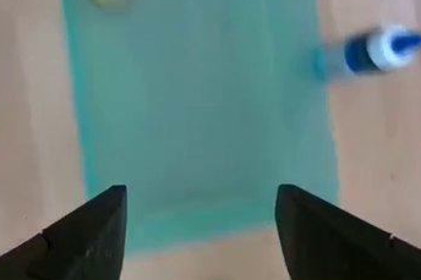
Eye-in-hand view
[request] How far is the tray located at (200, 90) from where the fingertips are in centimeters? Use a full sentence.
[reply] From the end effector fingertips to the tray located at (200, 90) it is 24.4 centimeters.
